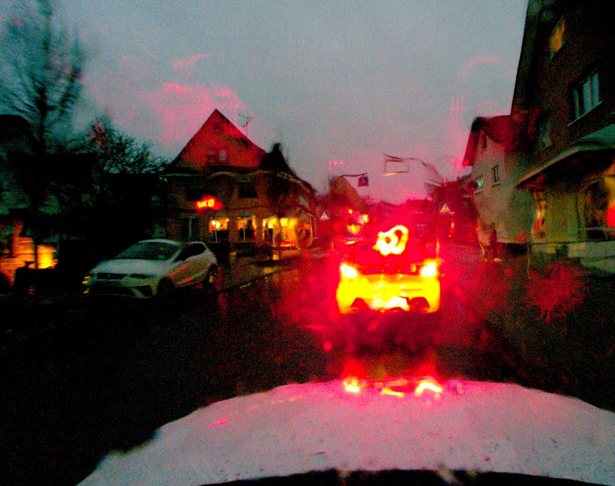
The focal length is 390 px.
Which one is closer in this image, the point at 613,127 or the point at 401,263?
the point at 401,263

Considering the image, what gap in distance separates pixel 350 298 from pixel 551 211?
11.9 meters

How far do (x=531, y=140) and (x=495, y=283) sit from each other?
34.8ft

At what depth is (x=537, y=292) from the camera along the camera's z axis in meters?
7.76

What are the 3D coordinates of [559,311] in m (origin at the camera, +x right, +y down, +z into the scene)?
(4.23, 1.16, 5.98)

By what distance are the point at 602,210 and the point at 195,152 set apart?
115 ft

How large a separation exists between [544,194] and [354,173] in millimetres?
17800

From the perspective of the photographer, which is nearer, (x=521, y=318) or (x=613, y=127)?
(x=521, y=318)

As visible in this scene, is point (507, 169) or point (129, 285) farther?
point (507, 169)

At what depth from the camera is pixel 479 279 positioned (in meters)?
10.4

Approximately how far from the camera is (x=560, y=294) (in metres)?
7.26

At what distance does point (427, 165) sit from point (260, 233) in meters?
19.6

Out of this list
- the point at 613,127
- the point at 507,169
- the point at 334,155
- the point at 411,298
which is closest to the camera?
the point at 411,298

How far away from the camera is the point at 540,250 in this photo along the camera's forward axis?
15.7 m

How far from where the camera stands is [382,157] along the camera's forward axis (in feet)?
19.2

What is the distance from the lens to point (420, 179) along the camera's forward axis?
23.2m

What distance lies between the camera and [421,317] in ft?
18.9

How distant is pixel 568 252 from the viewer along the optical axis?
1175 cm

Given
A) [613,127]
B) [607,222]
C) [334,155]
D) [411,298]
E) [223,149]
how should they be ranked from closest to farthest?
[411,298] → [613,127] → [607,222] → [334,155] → [223,149]

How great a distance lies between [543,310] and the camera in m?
6.19

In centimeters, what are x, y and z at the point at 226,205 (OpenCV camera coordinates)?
(-711, -341, 3871)

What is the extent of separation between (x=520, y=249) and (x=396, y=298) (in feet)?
61.0

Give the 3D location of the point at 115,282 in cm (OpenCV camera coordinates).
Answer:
(-428, 88, 1028)
